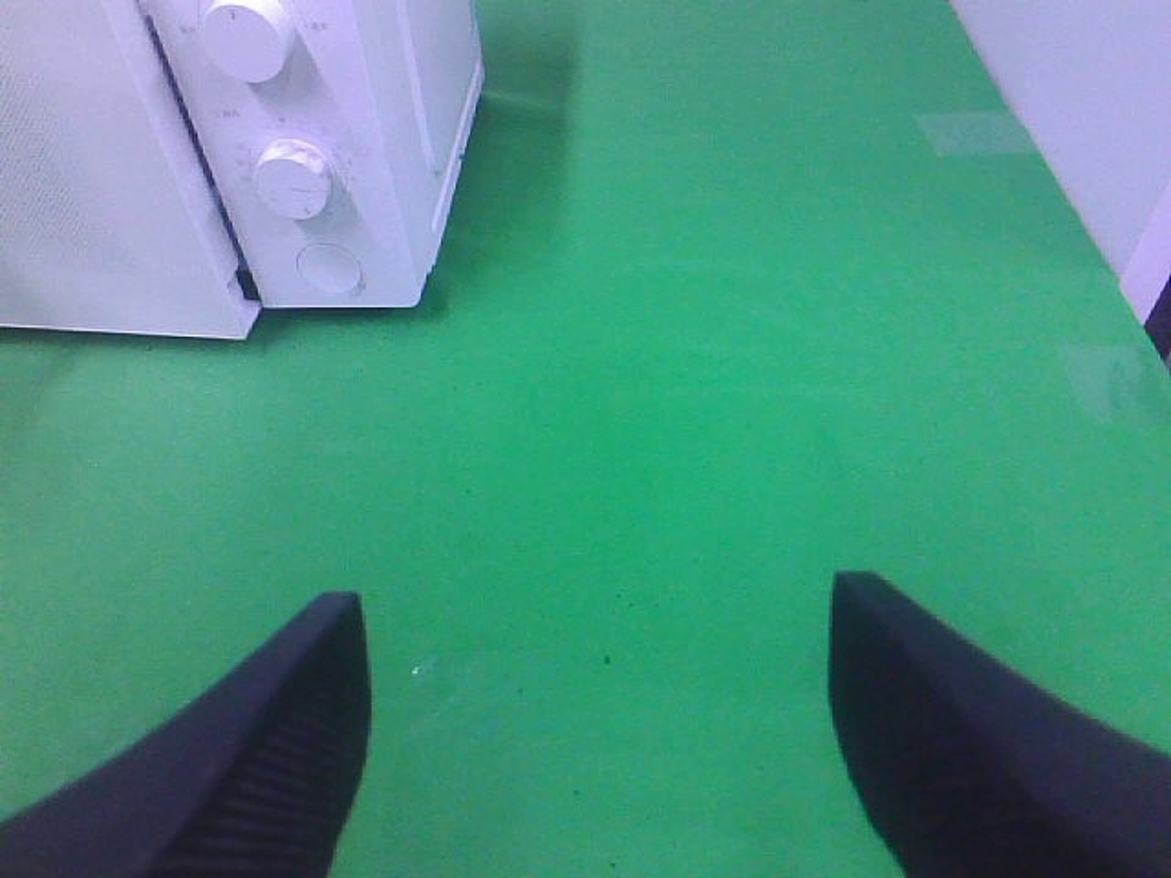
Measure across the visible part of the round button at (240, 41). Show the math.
True size: about 3.9 cm
Edge pixels: (202, 41), (293, 41)
Apparent size = 293 - 202 = 91 px
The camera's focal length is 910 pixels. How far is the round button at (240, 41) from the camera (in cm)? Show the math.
Distance from the camera = focal length * true size / apparent size = 910 * 3.9 / 91 = 39.0 cm
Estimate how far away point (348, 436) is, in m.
0.483
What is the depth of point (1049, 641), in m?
0.387
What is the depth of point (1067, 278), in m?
0.552
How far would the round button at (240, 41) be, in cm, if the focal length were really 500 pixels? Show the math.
Distance from the camera = focal length * true size / apparent size = 500 * 3.9 / 91 = 21.4 cm
